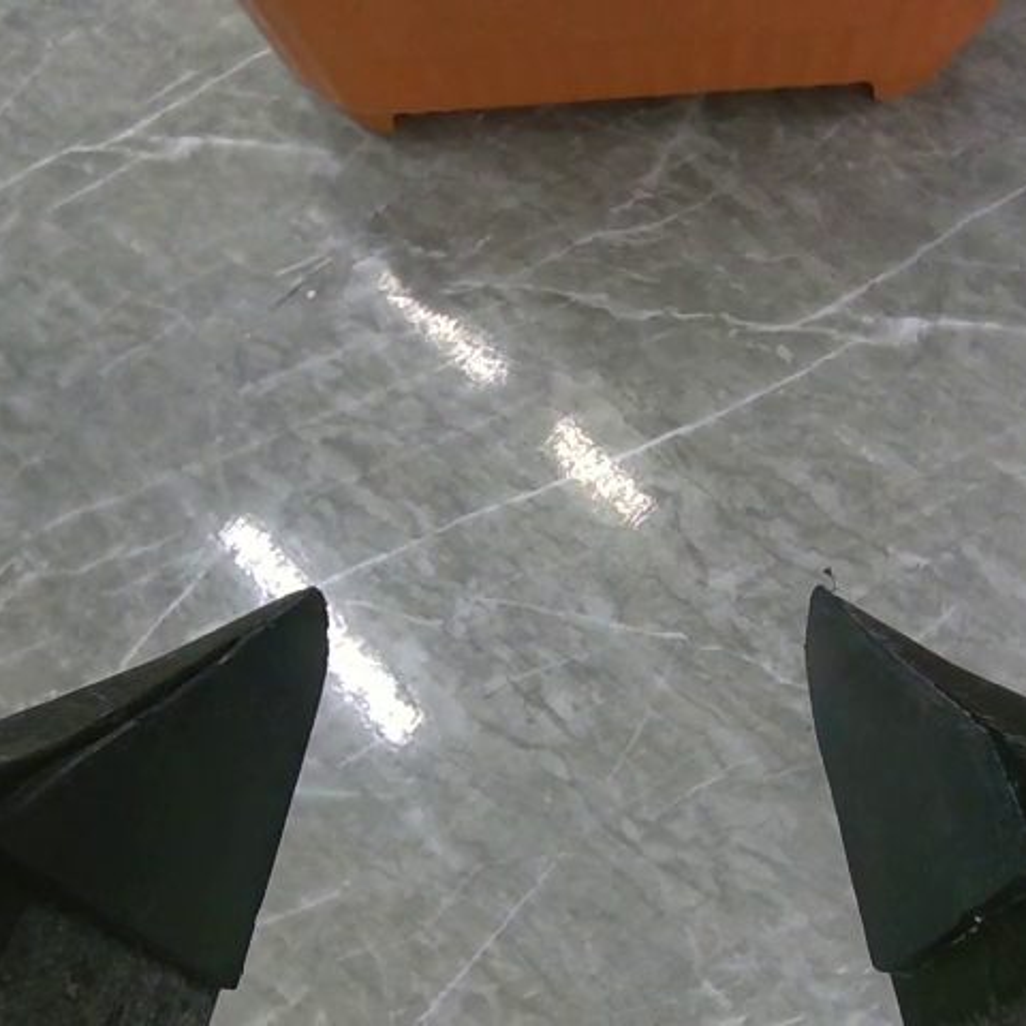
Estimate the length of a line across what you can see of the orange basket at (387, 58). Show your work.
Physical size ≈ 29.6 cm
Opposite edges: (291, 66), (943, 66)
Size in the image = 943 − 291 = 652 px
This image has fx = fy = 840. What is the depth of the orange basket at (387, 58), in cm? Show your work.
Distance from the camera = focal length × physical size ÷ size in the image = 840 × 29.6 ÷ 652 = 38.1 cm
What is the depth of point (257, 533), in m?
0.390
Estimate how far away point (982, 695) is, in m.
0.096
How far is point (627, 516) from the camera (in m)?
0.370
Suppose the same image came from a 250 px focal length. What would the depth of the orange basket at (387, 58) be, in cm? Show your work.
Distance from the camera = focal length × physical size ÷ size in the image = 250 × 29.6 ÷ 652 = 11.3 cm
